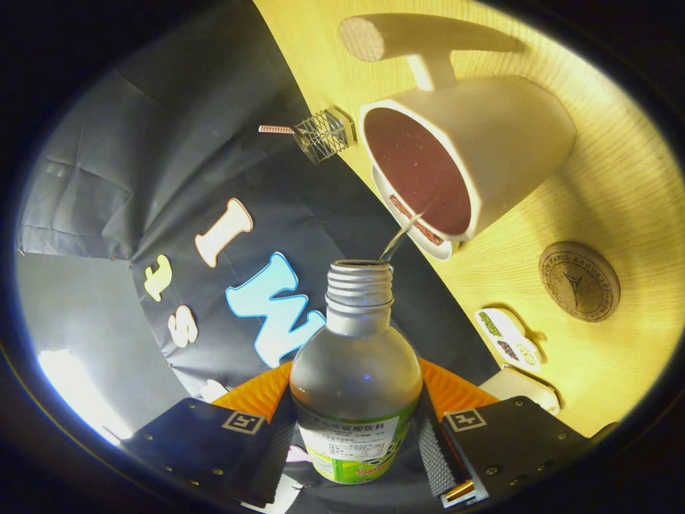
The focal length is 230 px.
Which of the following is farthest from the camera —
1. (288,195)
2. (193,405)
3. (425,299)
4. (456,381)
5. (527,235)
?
(288,195)

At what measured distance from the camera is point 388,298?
9.7 cm

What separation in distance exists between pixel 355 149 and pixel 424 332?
0.56 meters

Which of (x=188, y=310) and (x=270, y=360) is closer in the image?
(x=270, y=360)

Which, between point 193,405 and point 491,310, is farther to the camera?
point 491,310

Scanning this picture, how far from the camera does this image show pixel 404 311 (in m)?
0.60

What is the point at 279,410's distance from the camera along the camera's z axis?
0.262 feet

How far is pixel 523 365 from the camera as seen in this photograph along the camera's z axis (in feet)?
0.95

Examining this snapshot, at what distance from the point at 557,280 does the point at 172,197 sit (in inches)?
47.08

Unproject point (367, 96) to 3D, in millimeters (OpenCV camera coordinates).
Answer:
(28, -252, 244)

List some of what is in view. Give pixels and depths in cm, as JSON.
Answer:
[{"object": "plain white block", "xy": [522, 385], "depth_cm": 26.5}]

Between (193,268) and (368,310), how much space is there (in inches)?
37.13

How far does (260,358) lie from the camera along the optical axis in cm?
68.5

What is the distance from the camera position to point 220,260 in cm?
77.3

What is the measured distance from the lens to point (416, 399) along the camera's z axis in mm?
87

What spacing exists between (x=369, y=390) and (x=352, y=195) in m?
0.66

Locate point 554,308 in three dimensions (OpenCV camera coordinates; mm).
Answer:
(234, 63, 173)

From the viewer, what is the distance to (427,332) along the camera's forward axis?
578mm
